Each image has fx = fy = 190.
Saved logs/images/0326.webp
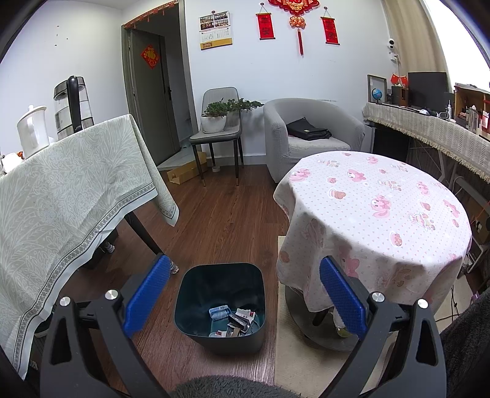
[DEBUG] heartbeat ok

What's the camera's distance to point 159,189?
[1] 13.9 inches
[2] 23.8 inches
2
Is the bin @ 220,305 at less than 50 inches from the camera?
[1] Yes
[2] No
1
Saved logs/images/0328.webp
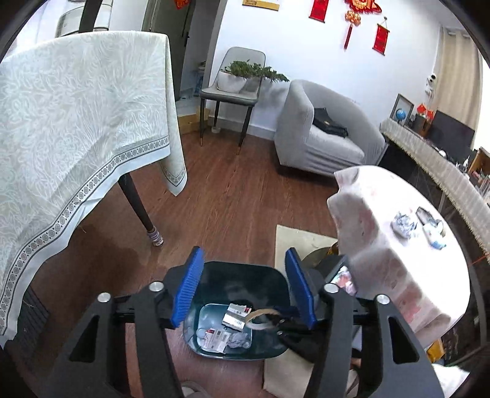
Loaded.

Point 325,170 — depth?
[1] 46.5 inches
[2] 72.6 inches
1
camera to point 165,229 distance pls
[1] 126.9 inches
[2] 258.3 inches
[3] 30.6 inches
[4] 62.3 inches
3
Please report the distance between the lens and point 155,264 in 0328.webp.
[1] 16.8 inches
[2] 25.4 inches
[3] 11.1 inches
2
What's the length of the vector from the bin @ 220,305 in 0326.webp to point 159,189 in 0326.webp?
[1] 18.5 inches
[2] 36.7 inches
1
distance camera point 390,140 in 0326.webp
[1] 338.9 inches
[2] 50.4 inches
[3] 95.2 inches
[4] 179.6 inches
2
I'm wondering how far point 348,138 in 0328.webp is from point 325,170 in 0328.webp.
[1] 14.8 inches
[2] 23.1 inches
1
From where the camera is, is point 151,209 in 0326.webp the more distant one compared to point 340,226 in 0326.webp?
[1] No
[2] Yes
2
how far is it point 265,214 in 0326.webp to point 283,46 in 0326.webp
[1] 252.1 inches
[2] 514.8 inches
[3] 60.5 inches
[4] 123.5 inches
3
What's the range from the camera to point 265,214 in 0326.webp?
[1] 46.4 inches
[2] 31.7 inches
1
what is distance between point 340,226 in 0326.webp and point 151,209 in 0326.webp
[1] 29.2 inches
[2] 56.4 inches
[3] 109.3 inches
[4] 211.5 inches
2
